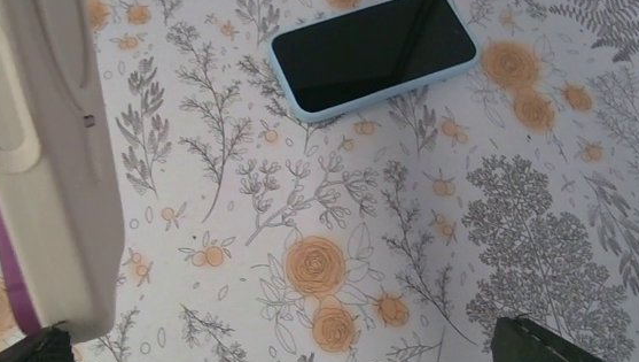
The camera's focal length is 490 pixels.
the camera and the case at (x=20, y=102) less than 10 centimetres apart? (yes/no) yes
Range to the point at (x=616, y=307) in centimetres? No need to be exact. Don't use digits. thirty-four centimetres
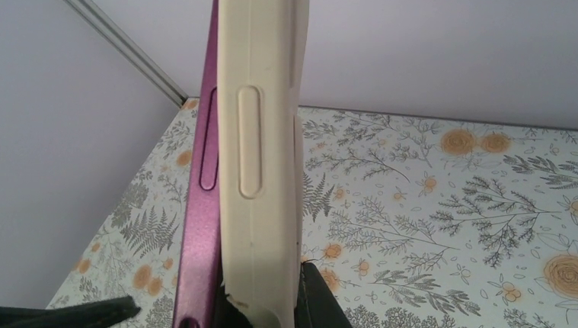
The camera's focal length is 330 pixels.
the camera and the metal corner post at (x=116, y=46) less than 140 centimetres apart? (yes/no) yes
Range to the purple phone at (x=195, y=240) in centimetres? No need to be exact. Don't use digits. six centimetres
